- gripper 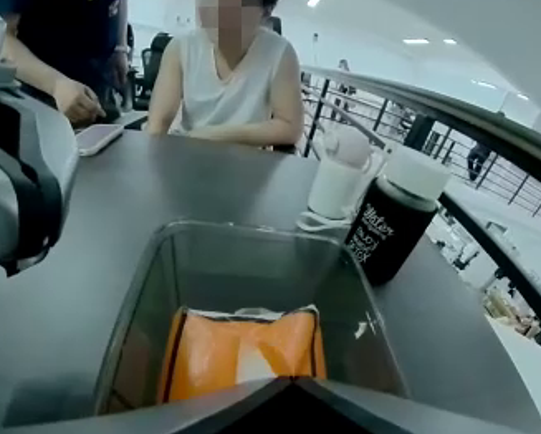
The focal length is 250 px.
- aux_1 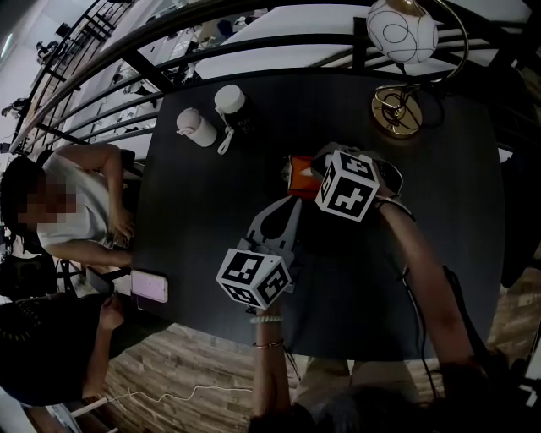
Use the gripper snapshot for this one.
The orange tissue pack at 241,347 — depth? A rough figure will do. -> Approx. 12cm
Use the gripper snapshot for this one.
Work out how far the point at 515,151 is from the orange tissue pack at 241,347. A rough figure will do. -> Approx. 56cm
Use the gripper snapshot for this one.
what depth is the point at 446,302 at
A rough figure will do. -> Approx. 28cm
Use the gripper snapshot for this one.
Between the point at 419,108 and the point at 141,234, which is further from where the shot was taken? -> The point at 419,108
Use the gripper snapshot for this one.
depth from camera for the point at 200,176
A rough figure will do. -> Approx. 43cm
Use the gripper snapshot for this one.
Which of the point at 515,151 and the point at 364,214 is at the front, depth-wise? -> The point at 364,214
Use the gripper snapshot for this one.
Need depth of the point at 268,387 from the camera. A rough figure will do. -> Approx. 9cm
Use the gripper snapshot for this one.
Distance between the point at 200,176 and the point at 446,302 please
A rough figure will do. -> Approx. 43cm
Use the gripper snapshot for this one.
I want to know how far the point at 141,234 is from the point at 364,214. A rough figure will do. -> Approx. 26cm
